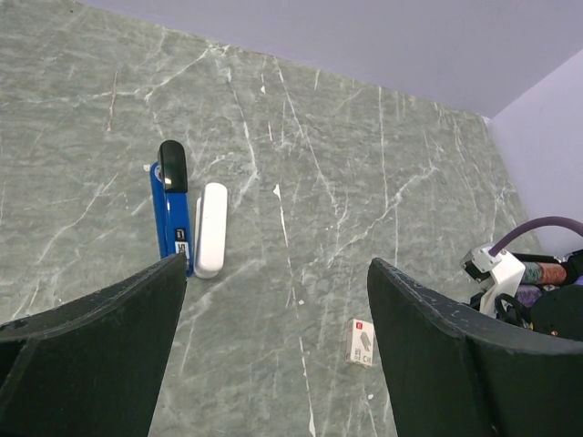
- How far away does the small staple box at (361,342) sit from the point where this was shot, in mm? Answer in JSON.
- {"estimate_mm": 444}
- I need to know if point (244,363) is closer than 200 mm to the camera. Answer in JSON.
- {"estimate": false}
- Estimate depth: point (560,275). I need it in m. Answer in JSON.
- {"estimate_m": 0.649}
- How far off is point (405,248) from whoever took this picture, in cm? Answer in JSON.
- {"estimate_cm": 57.3}
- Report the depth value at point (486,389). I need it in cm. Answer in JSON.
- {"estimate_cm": 5.9}
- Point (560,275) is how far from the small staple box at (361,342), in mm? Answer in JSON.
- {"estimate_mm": 460}
